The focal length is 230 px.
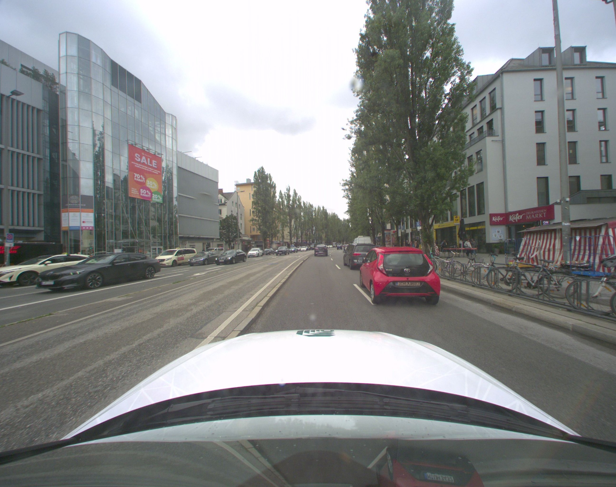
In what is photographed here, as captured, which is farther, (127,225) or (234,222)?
(234,222)

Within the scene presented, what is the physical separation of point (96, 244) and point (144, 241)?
4.56m

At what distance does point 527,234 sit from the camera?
12190mm

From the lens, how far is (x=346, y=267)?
50.6 ft

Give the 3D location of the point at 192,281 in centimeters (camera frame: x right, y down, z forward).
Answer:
(-504, 165, 972)

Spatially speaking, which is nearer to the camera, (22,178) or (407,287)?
(407,287)

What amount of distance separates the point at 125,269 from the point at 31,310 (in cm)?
537

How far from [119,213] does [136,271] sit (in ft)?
73.8

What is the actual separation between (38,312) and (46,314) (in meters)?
1.32

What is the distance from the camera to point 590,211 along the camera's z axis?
19.4 metres

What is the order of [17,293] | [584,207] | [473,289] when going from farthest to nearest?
[584,207], [17,293], [473,289]

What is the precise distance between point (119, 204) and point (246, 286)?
30078 mm

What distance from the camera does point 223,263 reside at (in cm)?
2268

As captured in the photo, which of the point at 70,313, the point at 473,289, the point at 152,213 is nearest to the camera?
the point at 70,313

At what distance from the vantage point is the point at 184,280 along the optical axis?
1037 cm

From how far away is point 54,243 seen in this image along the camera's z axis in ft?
77.1

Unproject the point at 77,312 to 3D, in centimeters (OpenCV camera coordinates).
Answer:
(-546, 161, 535)

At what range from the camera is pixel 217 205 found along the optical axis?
55282mm

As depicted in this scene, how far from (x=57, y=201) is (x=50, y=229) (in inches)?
136

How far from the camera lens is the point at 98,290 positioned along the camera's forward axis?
930cm

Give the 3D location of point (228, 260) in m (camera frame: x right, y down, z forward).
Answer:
(-8.29, 1.76, 22.77)

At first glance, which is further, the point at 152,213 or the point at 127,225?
the point at 152,213

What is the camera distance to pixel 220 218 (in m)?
68.5
